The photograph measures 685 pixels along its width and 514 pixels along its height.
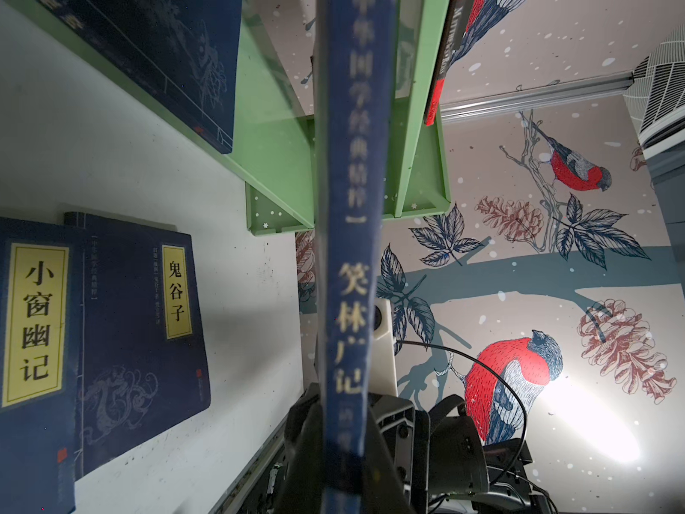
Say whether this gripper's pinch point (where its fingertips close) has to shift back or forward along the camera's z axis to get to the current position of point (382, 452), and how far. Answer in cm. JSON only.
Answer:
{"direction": "back", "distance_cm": 2.3}

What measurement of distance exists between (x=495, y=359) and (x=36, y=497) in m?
0.825

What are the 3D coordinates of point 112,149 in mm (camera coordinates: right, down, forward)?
(-215, -94, 266)

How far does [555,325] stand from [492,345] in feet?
0.514

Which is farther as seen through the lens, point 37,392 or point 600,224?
point 600,224

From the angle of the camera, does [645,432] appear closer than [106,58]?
No

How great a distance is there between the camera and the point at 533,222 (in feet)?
2.524

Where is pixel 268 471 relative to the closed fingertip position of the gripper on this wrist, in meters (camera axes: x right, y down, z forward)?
(-0.127, 0.296, 0.409)

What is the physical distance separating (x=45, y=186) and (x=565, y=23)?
2.969 feet

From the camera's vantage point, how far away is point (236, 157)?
24.0 cm

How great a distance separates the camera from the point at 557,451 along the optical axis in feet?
2.374

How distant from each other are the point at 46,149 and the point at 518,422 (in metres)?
0.966

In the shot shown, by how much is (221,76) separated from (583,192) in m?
0.906

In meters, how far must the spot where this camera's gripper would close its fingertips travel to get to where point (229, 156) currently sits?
0.203

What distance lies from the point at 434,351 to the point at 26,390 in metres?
0.765

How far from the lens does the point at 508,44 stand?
2.134 ft

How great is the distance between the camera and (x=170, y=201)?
1.095 ft

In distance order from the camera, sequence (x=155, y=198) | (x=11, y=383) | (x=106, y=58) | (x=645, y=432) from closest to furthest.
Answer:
(x=106, y=58) < (x=11, y=383) < (x=155, y=198) < (x=645, y=432)

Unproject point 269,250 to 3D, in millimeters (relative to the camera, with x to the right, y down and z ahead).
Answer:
(-158, -14, 620)

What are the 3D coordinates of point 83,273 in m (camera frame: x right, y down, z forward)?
(-0.199, 0.012, 0.219)

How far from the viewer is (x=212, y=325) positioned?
395 millimetres

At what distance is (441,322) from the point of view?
2.575 feet

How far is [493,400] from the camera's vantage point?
2.461 ft

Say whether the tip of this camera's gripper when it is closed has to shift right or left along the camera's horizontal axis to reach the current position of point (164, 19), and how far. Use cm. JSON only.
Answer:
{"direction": "left", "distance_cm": 9.2}

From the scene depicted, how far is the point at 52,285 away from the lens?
0.196 metres

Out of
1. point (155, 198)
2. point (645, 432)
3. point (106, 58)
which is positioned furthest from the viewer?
point (645, 432)
